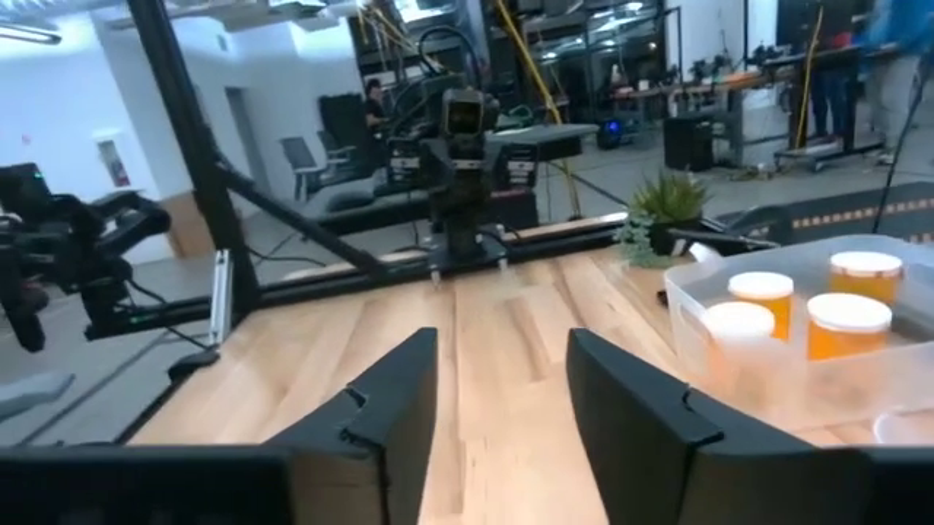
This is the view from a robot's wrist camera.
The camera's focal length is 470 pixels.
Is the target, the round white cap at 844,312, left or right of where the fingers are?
Right.
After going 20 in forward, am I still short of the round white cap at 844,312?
No.
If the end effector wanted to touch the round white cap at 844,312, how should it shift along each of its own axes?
9.8 in to the right / 3.4 in down / 7.7 in forward.
